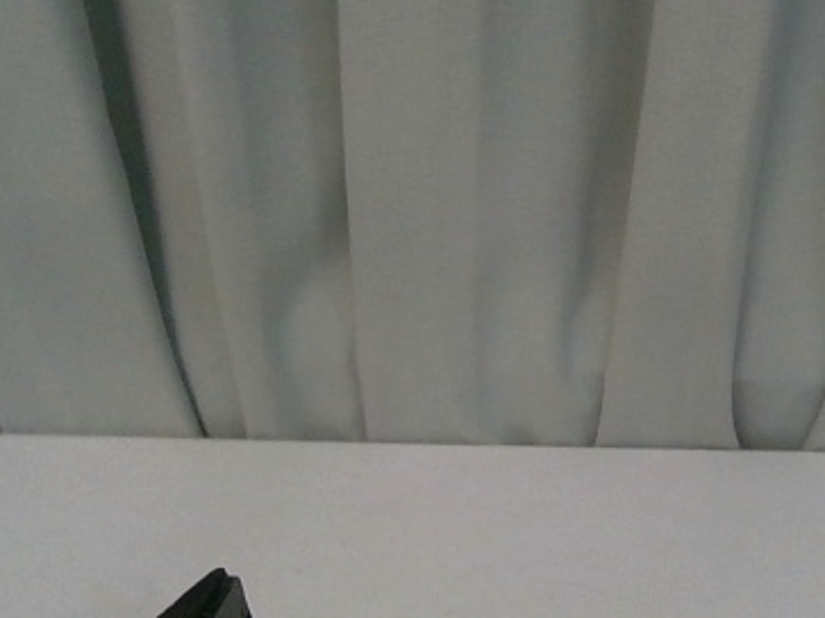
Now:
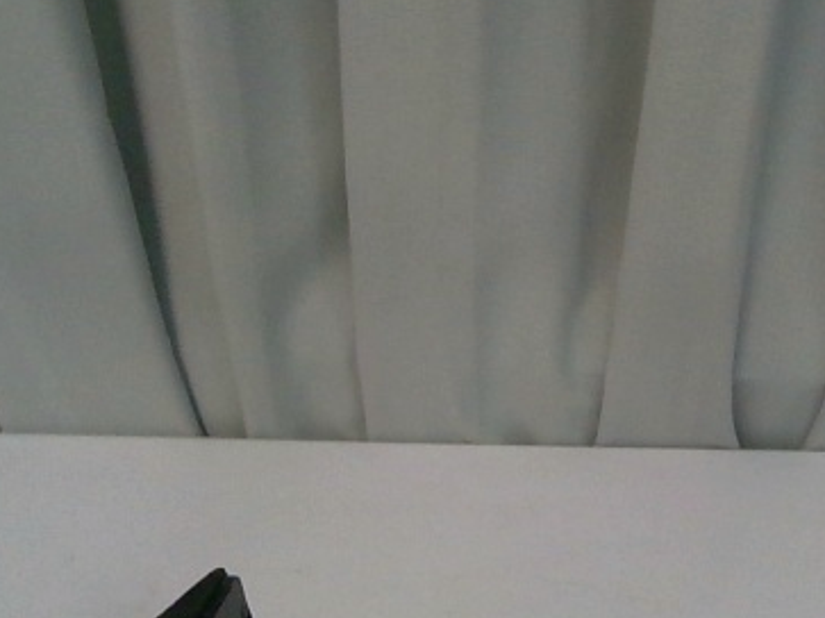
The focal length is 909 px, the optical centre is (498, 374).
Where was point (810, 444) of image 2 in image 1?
[810, 444]
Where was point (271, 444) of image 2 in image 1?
[271, 445]
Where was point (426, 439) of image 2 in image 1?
[426, 440]
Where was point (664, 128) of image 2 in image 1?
[664, 129]
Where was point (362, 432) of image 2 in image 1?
[362, 433]
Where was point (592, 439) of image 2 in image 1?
[592, 440]
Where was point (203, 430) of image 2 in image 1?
[203, 431]
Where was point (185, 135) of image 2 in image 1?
[185, 136]
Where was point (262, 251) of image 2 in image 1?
[262, 252]
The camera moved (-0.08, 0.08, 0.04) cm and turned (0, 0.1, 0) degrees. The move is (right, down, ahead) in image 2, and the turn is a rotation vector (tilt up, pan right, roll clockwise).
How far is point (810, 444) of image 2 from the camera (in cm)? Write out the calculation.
Match in image 1: (810, 444)
Lens distortion: small
Corrected for the turn = (810, 444) rotated by (0, -0.1, 0) degrees = (808, 444)
Disparity in x = 808 − 810 = -2 px, too small to triangulate
Estimated depth ≈ 55.5 cm
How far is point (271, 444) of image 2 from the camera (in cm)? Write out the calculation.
Match in image 1: (271, 445)
Lens distortion: small
Corrected for the turn = (271, 445) rotated by (0, -0.1, 0) degrees = (269, 445)
Disparity in x = 269 − 271 = -2 px, too small to triangulate
Estimated depth ≈ 57.2 cm
